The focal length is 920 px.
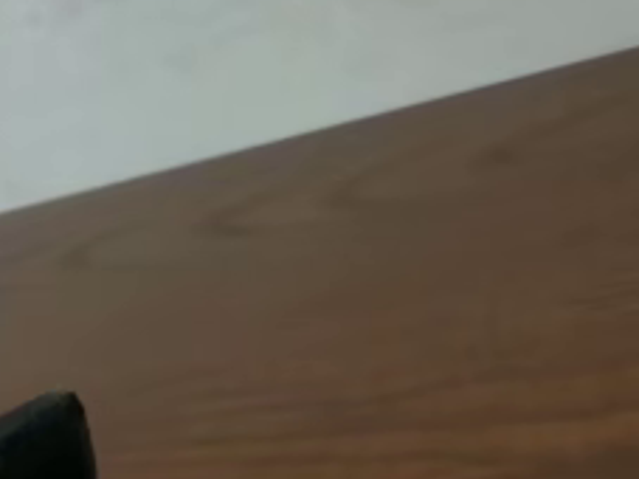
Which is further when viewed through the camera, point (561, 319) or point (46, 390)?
point (46, 390)

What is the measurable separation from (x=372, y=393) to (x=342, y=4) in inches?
12.47

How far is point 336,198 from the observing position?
59.2cm

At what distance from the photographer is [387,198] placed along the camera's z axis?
56.2 centimetres

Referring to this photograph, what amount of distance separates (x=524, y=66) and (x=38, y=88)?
37.4 centimetres

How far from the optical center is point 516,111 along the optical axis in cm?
58.7

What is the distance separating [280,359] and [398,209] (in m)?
0.123

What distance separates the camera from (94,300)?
61.9 cm

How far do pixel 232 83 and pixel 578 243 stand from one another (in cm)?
34.3

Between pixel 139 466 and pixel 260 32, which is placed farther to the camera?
pixel 260 32

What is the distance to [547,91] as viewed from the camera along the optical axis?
59.0cm

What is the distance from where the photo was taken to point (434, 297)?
1.493 ft

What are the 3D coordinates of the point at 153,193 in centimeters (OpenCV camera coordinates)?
(-11.9, -3.7, 73.2)

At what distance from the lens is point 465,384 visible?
391mm

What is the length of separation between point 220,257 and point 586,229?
0.240m

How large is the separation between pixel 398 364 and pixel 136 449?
12.9 cm

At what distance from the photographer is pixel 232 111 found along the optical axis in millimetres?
714

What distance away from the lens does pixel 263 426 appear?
0.432 metres

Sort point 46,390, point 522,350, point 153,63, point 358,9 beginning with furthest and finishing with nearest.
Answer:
1. point 153,63
2. point 358,9
3. point 46,390
4. point 522,350

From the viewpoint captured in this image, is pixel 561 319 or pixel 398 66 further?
pixel 398 66

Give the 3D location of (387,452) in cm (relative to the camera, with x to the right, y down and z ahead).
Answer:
(2.9, 8.5, 38.2)

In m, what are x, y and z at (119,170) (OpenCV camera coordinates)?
(-0.152, -0.057, 0.778)

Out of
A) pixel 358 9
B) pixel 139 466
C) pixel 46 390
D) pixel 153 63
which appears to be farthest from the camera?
pixel 153 63
